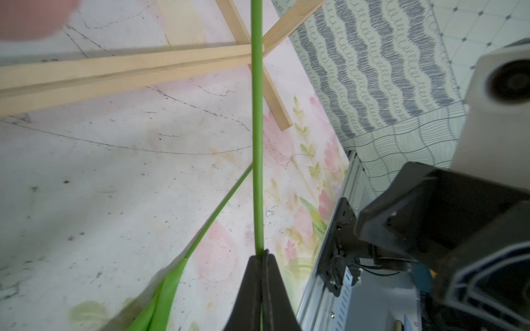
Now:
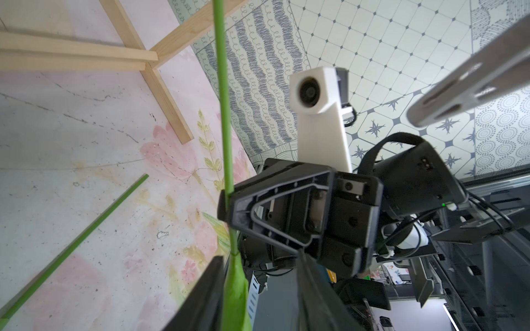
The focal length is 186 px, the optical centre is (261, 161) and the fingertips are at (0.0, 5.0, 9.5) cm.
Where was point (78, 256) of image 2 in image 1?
[218, 222]
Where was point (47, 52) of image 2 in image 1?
[192, 61]
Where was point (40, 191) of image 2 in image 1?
[195, 170]
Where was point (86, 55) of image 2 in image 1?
[218, 58]
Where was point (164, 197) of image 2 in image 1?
[269, 180]
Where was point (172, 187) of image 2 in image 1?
[275, 171]
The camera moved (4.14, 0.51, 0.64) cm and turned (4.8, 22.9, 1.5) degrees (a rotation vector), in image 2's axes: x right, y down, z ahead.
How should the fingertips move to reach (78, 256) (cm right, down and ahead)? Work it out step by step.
Match in image 1: (218, 222)
Lens distortion: small
With the camera's turn undone = (218, 222) rotated by (-4.8, -22.9, -1.5) degrees = (125, 257)
Parallax in x = 125 - 78 = 47 px
Pixels from centre = 125 - 261 = -136 px
Depth = (focal length * move right - pixels from centre * move ahead) / parallax = (186 * 4.14 - (-136) * 0.64) / 47 = (770.04 - (-87.04)) / 47 = 857.08 / 47 = 18.2 cm
Right of the camera: about -17.9 cm
Down from the camera: about 8.8 cm
From the fingertips = (right, down, depth) - fingertips = (-17.9, 8.8, 18.2) - (0.0, 5.0, 9.5) = (-17.9, 3.8, 8.7) cm
Would closing now pinch that exact spot? no
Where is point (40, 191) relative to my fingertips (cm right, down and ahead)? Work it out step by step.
Match in image 1: (195, 170)
Lens distortion: small
With the camera's turn undone = (195, 170) rotated by (-4.8, -22.9, -1.5) degrees = (90, 194)
Parallax in x = 90 - 40 = 50 px
Pixels from centre = 90 - 261 = -171 px
Depth = (focal length * move right - pixels from centre * move ahead) / parallax = (186 * 4.14 - (-171) * 0.64) / 50 = (770.04 - (-109.44)) / 50 = 879.48 / 50 = 17.6 cm
Right of the camera = (x - centre x) * depth / focal length = (40 - 261) * 17.6 / 186 = -20.9 cm
Down from the camera = (y - centre y) * depth / focal length = (191 - 161) * 17.6 / 186 = 2.8 cm
From the fingertips = (right, down, depth) - fingertips = (-20.9, 2.8, 17.6) - (0.0, 5.0, 9.5) = (-20.9, -2.2, 8.1) cm
Would closing now pinch that exact spot? no
